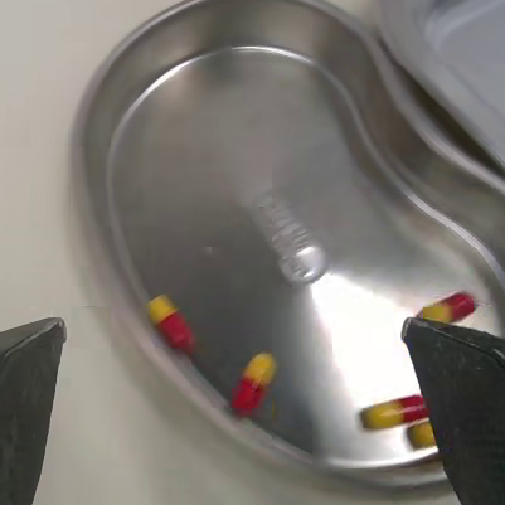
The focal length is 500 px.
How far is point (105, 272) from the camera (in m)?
0.163
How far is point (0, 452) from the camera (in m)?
0.067
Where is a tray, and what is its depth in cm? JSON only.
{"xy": [265, 179], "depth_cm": 18.7}
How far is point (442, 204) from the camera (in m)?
0.167
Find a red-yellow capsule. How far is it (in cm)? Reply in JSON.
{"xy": [452, 309], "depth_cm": 15.2}
